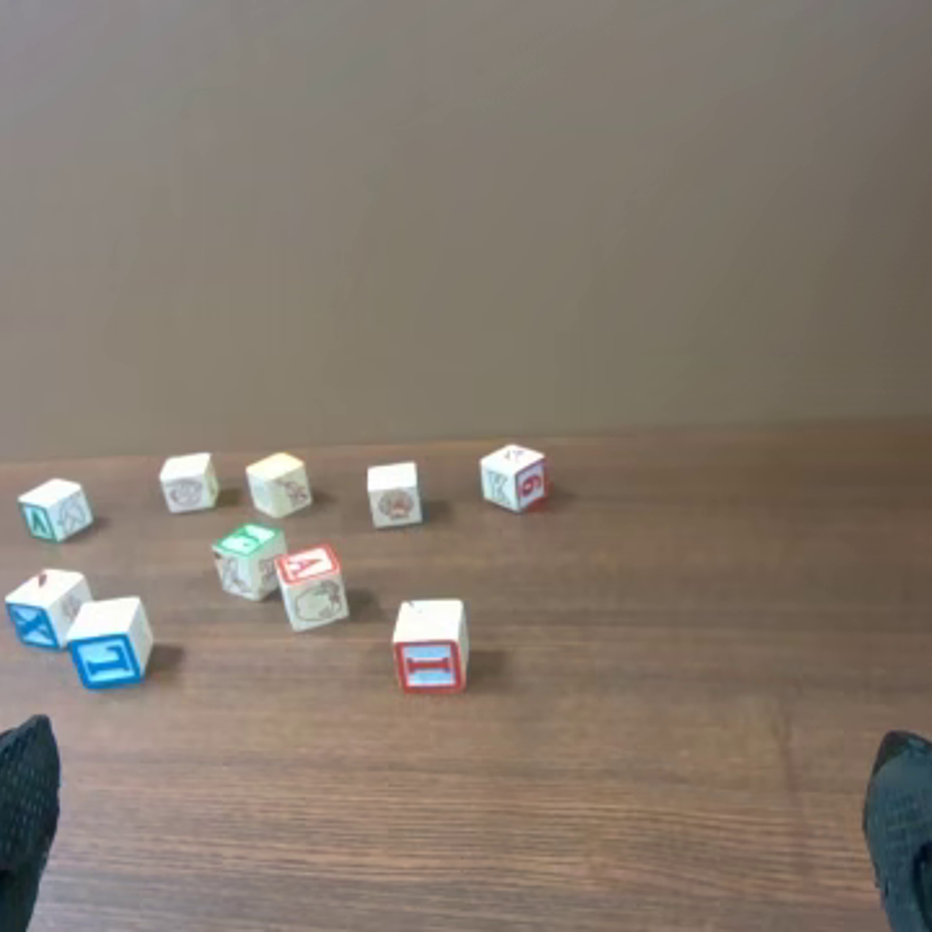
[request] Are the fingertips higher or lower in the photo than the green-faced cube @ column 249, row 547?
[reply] lower
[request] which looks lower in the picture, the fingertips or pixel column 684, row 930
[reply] pixel column 684, row 930
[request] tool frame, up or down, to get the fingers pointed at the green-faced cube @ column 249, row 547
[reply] down
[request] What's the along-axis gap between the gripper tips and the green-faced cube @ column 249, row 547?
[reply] 0.328 m
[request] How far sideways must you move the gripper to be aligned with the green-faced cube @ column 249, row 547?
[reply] 0.120 m left
